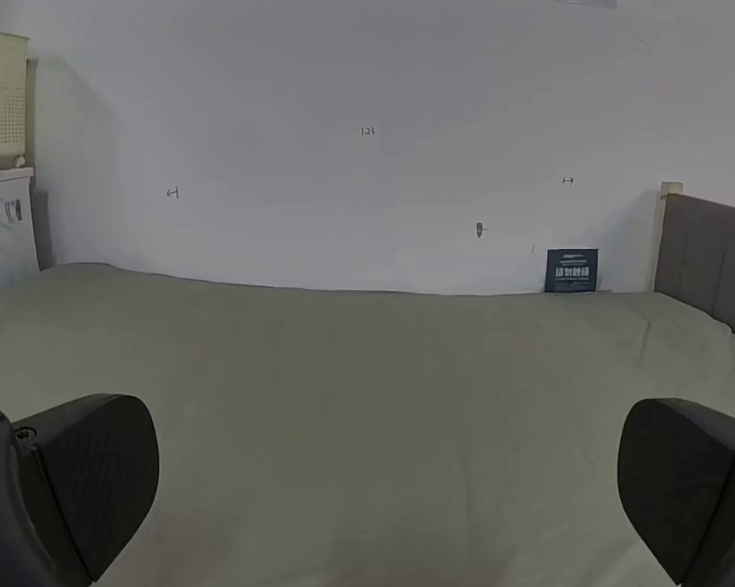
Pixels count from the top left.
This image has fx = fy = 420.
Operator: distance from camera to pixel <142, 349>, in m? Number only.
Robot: 0.813
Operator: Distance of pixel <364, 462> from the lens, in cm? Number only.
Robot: 56.4
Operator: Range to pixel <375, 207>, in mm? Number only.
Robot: 1203
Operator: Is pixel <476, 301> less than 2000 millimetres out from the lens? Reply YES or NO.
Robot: YES.
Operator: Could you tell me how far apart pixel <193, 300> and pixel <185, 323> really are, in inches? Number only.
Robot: 6.2
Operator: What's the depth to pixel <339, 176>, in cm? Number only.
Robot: 118.2
